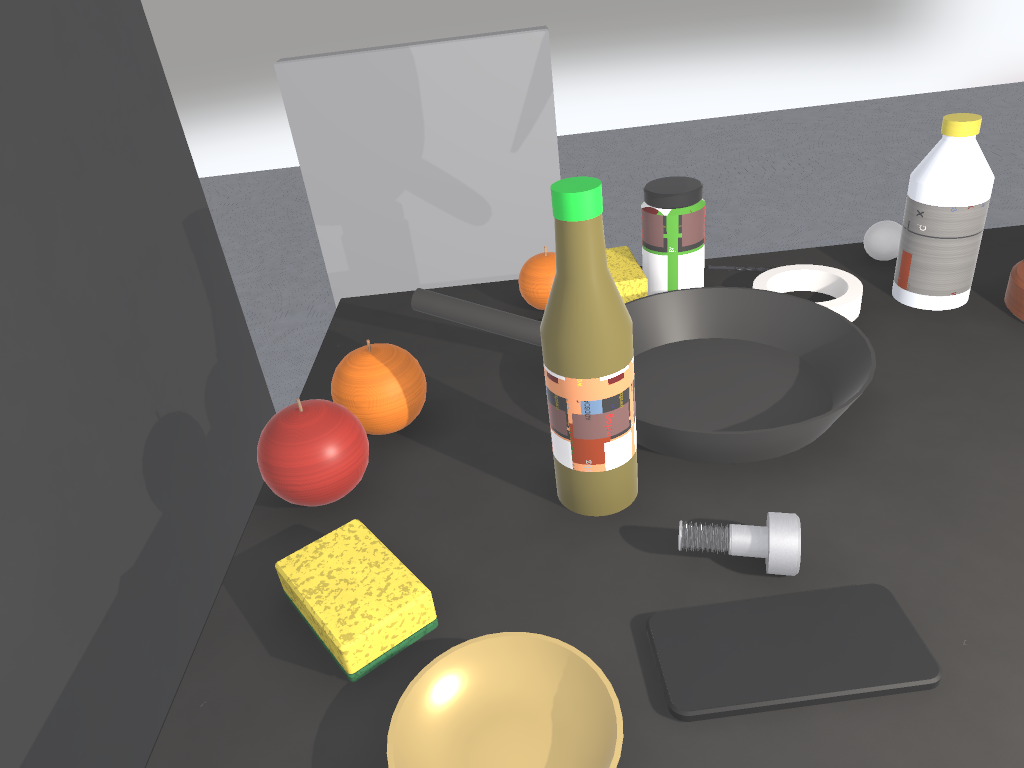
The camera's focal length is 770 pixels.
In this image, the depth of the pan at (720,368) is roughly 69.1 cm.
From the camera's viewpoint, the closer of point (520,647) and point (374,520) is point (520,647).
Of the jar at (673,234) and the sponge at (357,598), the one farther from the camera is the jar.
